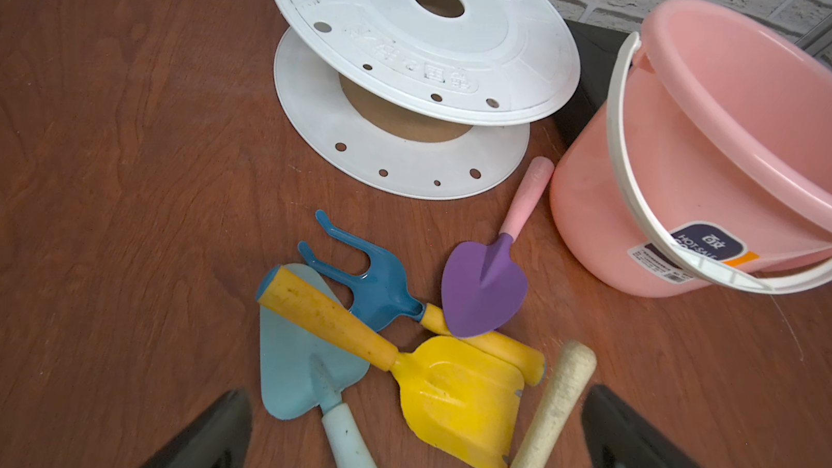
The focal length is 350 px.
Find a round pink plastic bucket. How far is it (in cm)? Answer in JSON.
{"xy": [748, 156], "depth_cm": 18.8}
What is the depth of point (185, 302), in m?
0.238
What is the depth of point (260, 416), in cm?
22.0
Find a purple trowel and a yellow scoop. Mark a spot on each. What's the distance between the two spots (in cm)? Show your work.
Purple trowel: pixel (483, 288), depth ≈ 29.5 cm
Yellow scoop: pixel (462, 389), depth ≈ 25.2 cm
Gap across the image ≈ 6.3 cm
Depth gap = 29.5 - 25.2 = 4.3 cm
Distance = √(gap across the image² + depth gap²) = √(6.3² + 4.3²) = 7.6 cm
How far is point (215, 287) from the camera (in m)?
0.248
